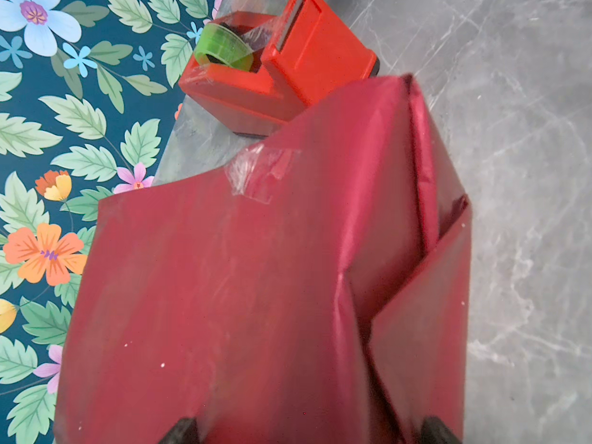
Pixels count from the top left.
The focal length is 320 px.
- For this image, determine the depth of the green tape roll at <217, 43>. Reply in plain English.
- The camera's distance to the green tape roll at <217, 43> comes out to 8.6 in.
